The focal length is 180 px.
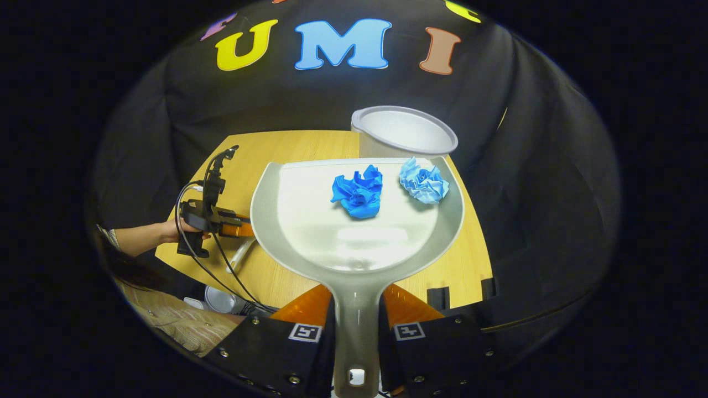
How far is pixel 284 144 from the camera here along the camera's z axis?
0.66 m

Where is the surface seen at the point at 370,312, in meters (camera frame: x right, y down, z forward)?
(0.010, 0.079, 0.093)

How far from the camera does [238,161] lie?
1.991 feet

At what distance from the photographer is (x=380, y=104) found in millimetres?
592

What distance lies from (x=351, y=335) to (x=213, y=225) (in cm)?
30.9

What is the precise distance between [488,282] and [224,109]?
1.24 meters

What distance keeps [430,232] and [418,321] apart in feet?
0.32

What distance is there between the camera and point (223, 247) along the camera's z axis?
1.232 ft

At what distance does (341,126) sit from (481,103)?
0.63 metres

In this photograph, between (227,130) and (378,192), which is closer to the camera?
(378,192)

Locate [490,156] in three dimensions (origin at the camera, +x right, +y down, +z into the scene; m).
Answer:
(0.616, -0.241, 0.607)

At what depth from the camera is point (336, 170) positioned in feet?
0.63

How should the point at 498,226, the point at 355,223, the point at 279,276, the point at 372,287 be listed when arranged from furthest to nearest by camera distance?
the point at 498,226 > the point at 279,276 > the point at 355,223 > the point at 372,287

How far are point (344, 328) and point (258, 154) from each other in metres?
0.74

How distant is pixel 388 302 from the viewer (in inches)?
3.89

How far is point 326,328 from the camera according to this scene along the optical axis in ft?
0.23

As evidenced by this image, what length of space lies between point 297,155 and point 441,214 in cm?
59.1

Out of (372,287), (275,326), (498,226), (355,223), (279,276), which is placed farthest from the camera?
(498,226)

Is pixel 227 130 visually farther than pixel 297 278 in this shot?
Yes

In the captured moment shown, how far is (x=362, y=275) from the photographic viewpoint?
13.3 cm

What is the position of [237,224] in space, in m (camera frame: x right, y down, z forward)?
(-0.238, 0.049, 0.298)

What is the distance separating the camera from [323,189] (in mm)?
185

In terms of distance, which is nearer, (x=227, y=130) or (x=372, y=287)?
(x=372, y=287)
